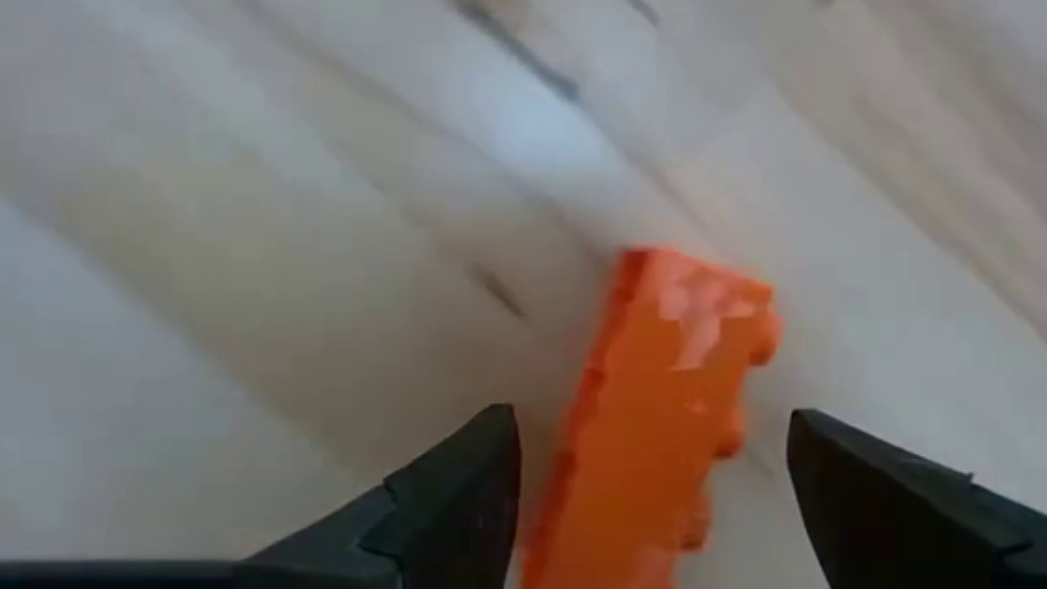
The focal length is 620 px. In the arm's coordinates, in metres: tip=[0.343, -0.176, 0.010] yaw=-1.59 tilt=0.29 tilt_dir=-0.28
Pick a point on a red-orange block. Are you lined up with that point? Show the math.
Red-orange block: pixel (650, 464)
Spot straight below the gripper: (663, 431)
Gap right in the image ≈ -0.004 m
Gap up in the image ≈ -0.001 m
Image right, in the arm's axes = (cos(yaw), sin(yaw)) = (cos(-1.59), sin(-1.59)) = (-0.019, -1.000)
Image up, in the arm's axes = (-sin(yaw), cos(yaw)) = (1.000, -0.019)
Move = gap right × image right + gap up × image up = -0.004 × (-0.019, -1.000) + (-0.001) × (1.000, -0.019) = (-0.001, 0.004) m
New position = tip + move = (0.343, -0.176) + (-0.001, 0.004) = (0.342, -0.172) m
Length of the move = √((-0.001)² + 0.004²) = 0.004 m
Lined up (within 0.02 m)? 0.004 < 0.02, so yes
